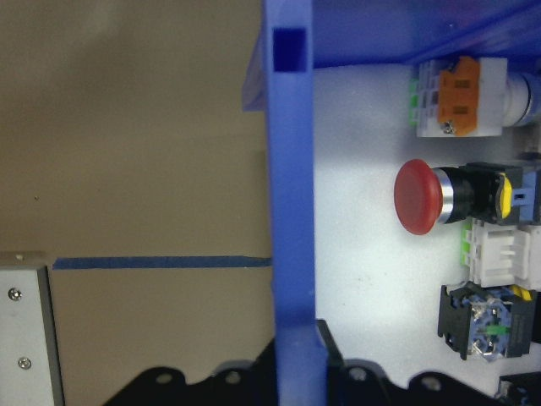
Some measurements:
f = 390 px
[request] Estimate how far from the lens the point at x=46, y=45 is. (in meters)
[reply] 0.298
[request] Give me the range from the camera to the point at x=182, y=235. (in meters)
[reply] 0.321
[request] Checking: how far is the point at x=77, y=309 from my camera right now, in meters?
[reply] 0.331
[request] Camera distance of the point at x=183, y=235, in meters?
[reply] 0.321
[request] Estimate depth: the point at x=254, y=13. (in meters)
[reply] 0.295
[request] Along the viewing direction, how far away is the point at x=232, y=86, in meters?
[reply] 0.304
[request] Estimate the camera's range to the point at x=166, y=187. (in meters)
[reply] 0.316
